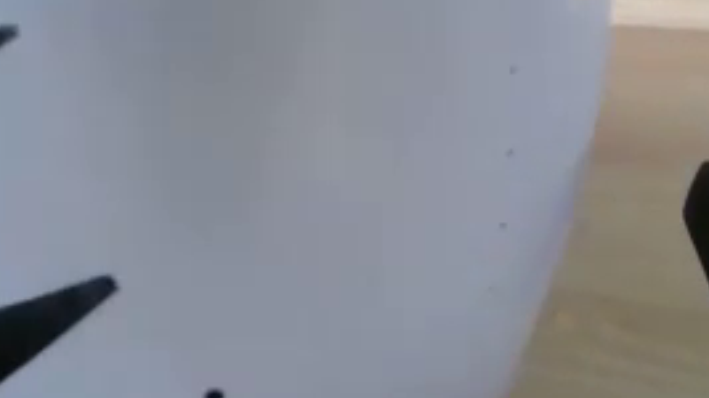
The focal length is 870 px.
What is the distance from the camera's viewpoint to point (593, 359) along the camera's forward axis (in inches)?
9.33

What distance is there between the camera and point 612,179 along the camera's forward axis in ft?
1.02

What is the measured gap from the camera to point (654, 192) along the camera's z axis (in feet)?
1.00

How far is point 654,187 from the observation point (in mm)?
308

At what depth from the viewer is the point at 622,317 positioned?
0.25 m

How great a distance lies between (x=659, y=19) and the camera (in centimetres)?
42.8

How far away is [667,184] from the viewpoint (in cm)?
31.0

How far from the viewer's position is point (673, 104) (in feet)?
1.18
